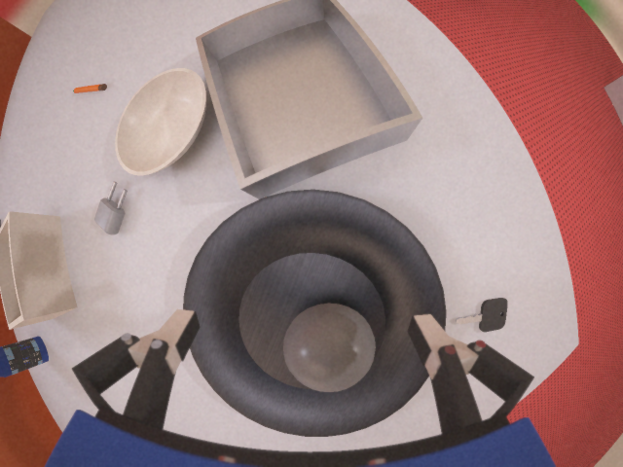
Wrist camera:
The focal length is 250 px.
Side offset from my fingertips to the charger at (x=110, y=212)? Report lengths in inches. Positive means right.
-6.8
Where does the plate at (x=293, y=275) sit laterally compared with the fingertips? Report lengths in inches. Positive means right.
-0.3
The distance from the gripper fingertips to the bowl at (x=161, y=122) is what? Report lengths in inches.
8.2
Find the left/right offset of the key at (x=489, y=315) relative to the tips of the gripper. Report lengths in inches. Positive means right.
5.6
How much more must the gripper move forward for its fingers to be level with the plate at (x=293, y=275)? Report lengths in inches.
2.6
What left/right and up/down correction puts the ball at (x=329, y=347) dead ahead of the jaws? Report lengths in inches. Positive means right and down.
0.5, 0.8
